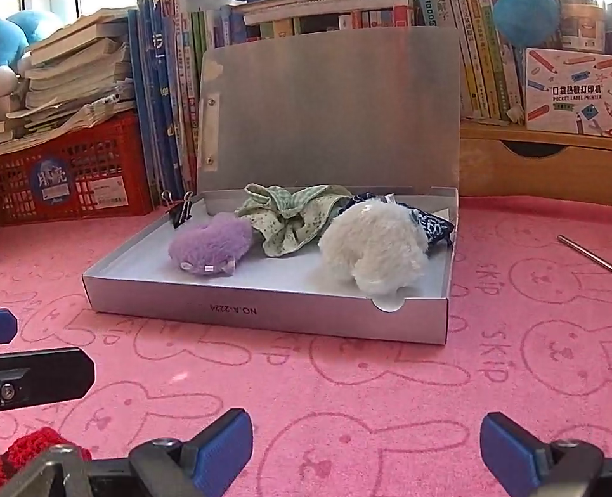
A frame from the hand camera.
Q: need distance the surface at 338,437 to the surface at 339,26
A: ~47.3 centimetres
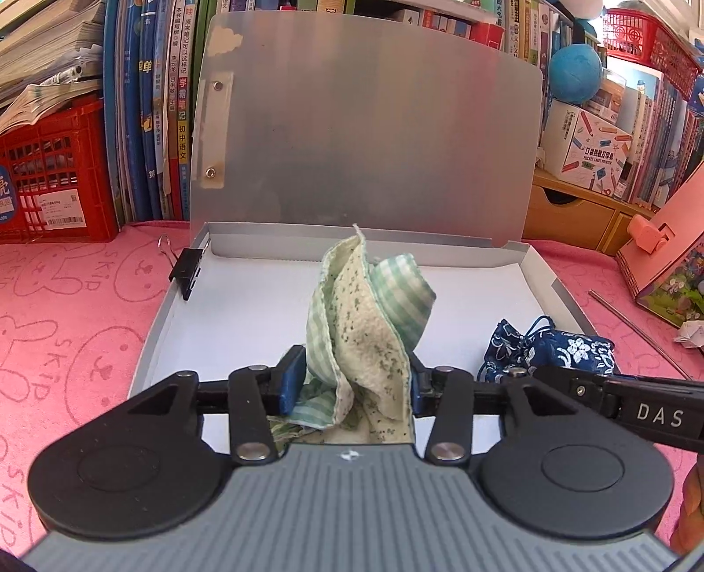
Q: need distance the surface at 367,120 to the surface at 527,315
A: ~21.1 centimetres
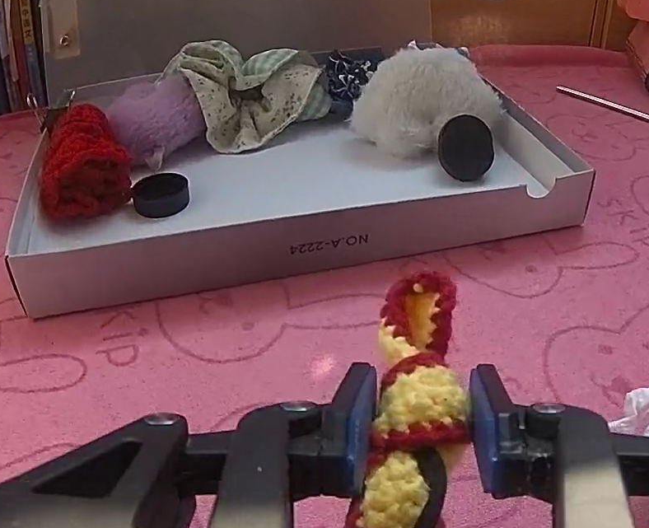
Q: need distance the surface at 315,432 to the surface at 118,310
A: ~19.1 centimetres
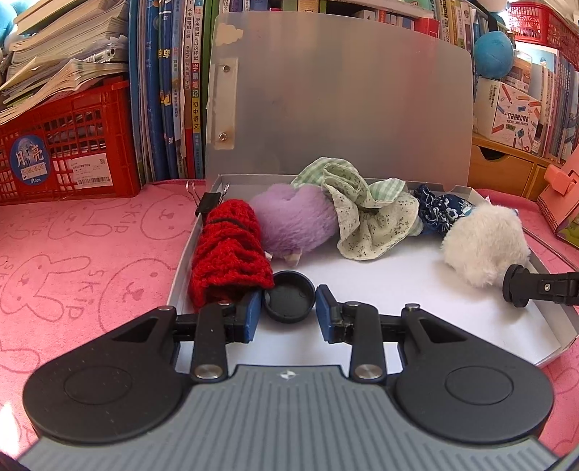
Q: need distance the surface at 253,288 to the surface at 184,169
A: ~21.8 centimetres
